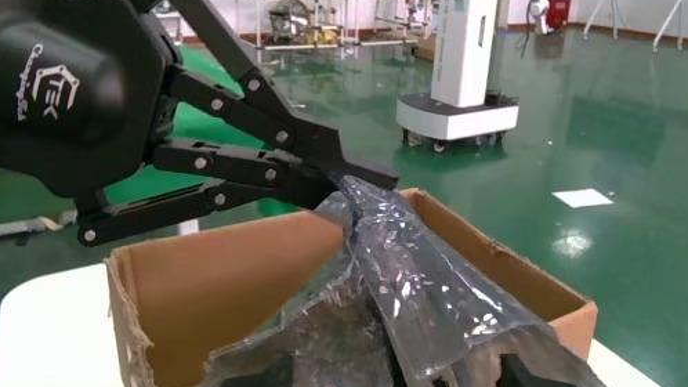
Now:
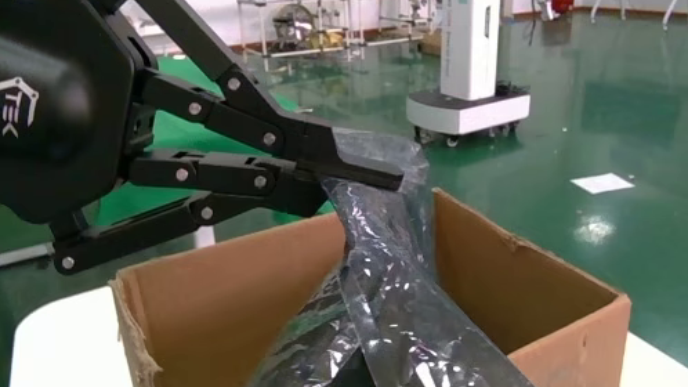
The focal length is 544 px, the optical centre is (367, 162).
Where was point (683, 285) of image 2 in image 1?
[653, 302]
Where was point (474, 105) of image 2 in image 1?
[463, 112]
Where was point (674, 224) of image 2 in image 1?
[649, 242]
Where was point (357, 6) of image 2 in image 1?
[353, 5]
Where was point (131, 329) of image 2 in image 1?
[125, 305]
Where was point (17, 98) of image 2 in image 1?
[59, 84]
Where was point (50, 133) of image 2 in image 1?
[85, 117]
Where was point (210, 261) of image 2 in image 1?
[202, 246]
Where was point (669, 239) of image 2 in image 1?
[643, 257]
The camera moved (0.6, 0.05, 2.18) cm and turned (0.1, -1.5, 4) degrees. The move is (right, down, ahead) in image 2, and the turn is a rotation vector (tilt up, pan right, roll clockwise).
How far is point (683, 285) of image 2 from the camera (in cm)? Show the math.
Match in image 1: (653, 302)
Lens distortion: small
Without the rotation = (653, 302) rotated by (-0.1, 1.5, -4) degrees = (681, 284)
Parallax in x = 681 − 683 = -2 px, too small to triangulate
Depth ≈ 186.1 cm
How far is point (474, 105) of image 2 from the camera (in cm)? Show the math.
Match in image 1: (463, 112)
Lens distortion: small
Without the rotation = (463, 112) rotated by (-0.1, 1.5, -4) degrees = (474, 106)
Parallax in y = 106 − 105 = 1 px, too small to triangulate
Depth ≈ 316.0 cm
